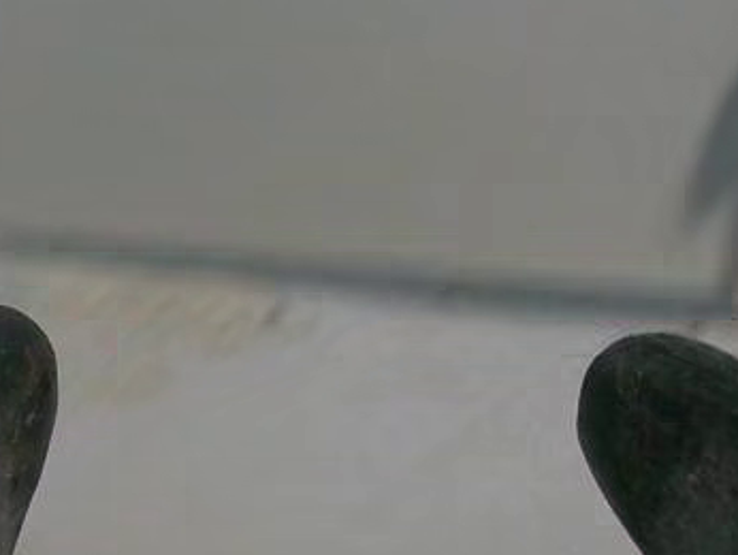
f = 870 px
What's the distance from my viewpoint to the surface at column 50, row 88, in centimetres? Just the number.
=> 22.2
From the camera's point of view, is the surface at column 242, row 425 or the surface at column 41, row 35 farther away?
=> surface at column 242, row 425
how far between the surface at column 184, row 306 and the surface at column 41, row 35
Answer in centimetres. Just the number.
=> 8.5
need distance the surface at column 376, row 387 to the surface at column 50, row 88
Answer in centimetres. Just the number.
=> 13.2
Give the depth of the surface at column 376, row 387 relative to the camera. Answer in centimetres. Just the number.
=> 27.5
